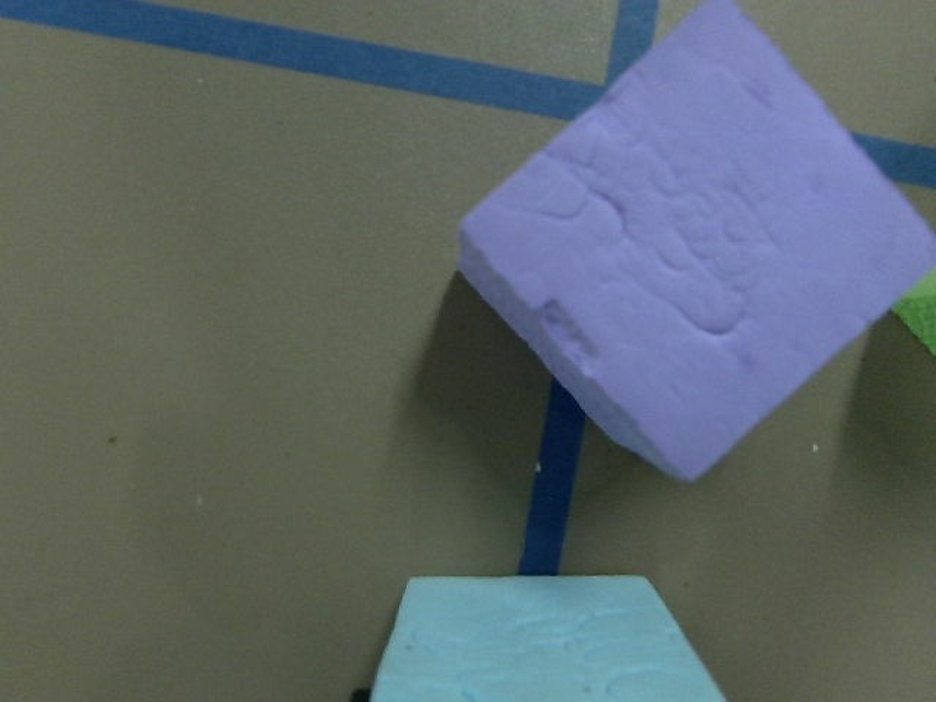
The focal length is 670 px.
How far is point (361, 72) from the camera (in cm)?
16.9
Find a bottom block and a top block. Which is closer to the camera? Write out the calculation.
Bottom block: at (478, 639), depth ≈ 13.6 cm
Top block: at (704, 237), depth ≈ 11.2 cm
Compare the depths: 11.2 < 13.6
Closer to the camera: top block
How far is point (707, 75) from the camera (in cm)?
11.2
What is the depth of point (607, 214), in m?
0.11
